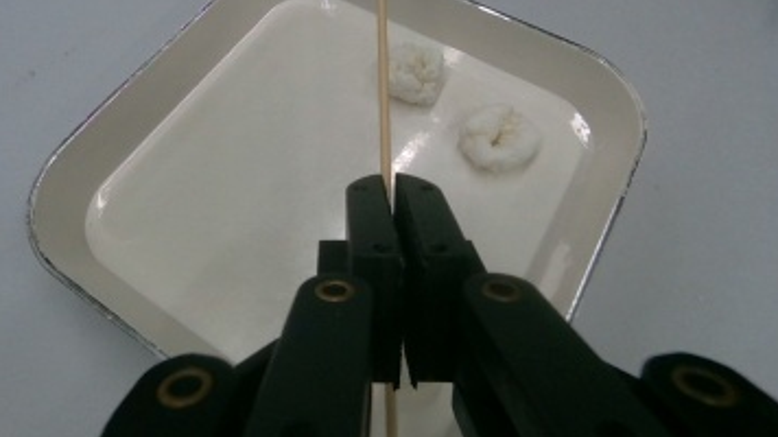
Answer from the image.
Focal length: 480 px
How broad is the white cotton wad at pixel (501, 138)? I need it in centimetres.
2.2cm
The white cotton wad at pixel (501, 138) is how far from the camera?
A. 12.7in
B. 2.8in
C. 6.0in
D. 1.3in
C
